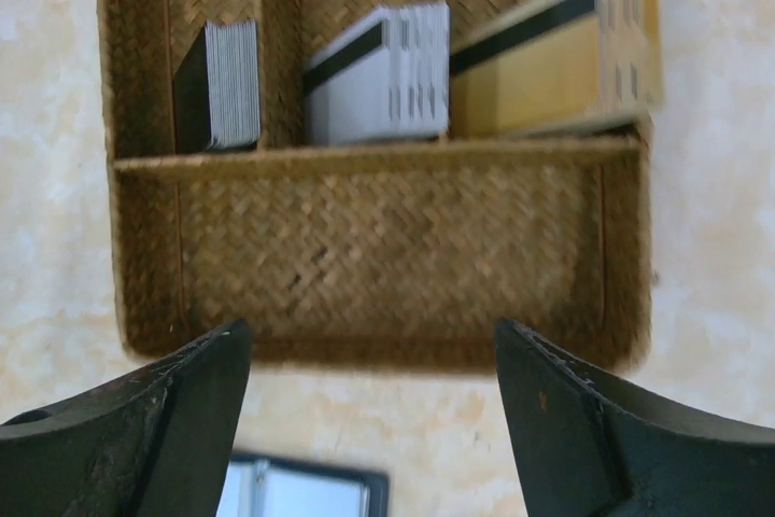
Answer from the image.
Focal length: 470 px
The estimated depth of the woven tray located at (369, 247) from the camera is 27 cm.
